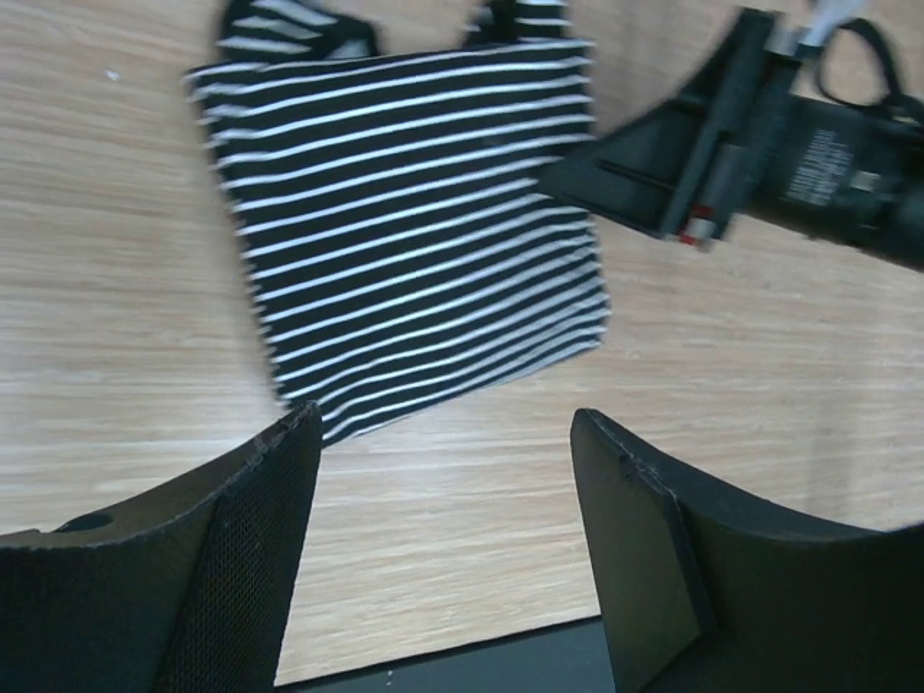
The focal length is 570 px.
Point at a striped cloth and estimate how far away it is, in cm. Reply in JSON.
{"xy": [419, 280], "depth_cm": 29.6}
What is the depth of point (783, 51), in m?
0.225
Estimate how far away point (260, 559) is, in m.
0.101
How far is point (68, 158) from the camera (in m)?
0.235
